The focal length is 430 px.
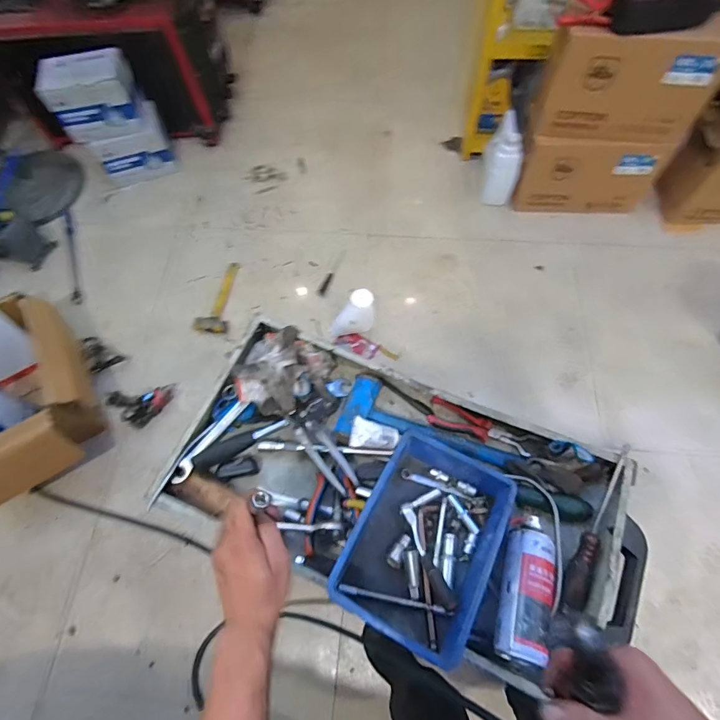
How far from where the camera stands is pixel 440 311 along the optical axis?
64.79 inches

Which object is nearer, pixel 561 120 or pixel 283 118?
pixel 561 120

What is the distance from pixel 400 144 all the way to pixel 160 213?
109.8cm

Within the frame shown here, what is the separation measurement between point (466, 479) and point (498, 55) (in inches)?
59.10

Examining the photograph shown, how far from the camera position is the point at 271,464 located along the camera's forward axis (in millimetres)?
722

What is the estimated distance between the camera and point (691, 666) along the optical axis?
116.5cm

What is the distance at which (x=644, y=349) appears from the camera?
60.13 inches

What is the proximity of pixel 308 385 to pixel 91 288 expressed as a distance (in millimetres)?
1514

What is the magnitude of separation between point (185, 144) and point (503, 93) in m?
1.459

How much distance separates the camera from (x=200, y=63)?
186.8 cm

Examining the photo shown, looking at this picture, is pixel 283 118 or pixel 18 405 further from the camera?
pixel 283 118

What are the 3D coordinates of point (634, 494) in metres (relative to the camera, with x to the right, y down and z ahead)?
(0.834, 0.409, 1.319)

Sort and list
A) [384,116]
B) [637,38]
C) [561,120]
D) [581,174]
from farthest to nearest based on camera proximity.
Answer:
[384,116], [581,174], [561,120], [637,38]

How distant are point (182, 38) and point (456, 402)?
192.7 cm

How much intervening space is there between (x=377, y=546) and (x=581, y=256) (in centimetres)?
149.0

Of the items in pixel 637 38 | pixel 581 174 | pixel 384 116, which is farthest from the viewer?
pixel 384 116

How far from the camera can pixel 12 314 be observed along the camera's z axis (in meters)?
1.435

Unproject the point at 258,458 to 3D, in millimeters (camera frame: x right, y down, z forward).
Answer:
(-167, 163, 719)

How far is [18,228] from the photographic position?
1.824 m

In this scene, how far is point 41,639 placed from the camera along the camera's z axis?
4.216 feet

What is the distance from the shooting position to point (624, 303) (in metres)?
1.579

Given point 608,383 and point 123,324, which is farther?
point 123,324

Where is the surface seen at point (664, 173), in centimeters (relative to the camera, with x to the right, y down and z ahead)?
(114.9, -70.3, 163.8)
